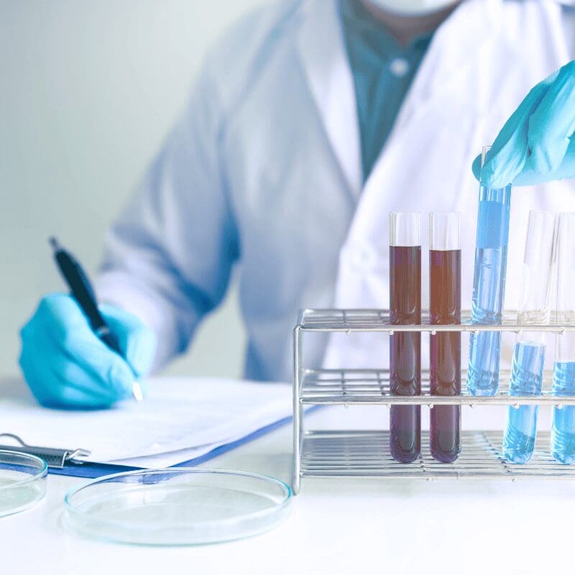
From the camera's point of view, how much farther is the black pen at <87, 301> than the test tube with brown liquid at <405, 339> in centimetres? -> 24.2 cm
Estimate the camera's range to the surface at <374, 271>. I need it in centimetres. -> 94.1 cm
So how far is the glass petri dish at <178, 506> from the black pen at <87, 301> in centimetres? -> 31.0 cm
